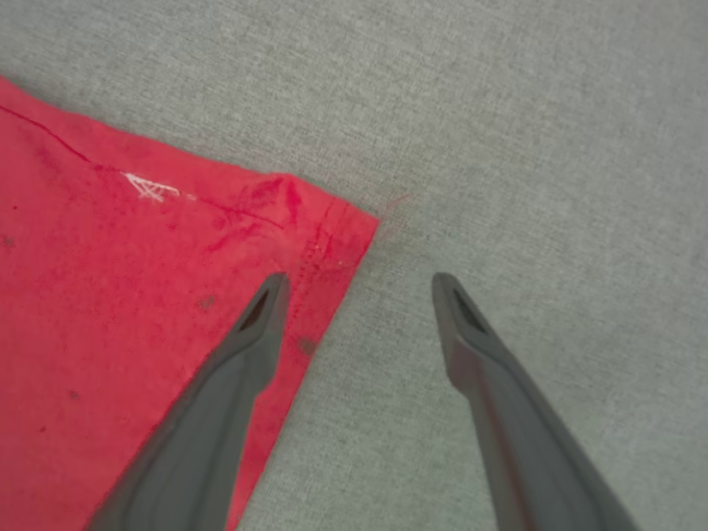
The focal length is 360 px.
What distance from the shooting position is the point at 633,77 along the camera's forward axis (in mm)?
147

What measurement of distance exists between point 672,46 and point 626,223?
8.3 cm

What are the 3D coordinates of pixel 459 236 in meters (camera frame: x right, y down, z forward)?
(0.041, -0.012, 0.141)

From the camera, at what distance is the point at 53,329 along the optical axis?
13.0cm

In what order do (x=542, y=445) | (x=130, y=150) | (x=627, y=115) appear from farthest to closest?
(x=627, y=115) > (x=130, y=150) > (x=542, y=445)

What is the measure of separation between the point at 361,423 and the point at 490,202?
0.102m

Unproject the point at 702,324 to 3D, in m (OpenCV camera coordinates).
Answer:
(0.157, 0.027, 0.156)

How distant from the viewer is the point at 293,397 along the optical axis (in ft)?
0.457

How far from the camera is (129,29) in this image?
127mm

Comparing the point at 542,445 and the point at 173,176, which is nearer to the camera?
the point at 542,445

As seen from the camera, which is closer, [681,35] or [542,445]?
[542,445]

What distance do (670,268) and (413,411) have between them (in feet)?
0.420

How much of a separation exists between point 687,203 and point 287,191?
6.77 inches

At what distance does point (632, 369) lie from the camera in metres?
0.153

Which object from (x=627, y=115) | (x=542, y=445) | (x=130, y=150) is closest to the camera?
(x=542, y=445)

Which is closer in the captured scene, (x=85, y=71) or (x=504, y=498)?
(x=504, y=498)

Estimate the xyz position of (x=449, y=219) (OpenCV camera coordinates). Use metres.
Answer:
(0.037, -0.018, 0.140)

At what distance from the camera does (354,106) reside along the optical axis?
13.5 centimetres

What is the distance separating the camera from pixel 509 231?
143 millimetres

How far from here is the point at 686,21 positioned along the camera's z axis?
0.151 m

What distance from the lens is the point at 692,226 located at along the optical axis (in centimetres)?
15.3

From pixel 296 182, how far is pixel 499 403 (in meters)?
0.096

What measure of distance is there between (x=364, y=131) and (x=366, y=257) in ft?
0.157
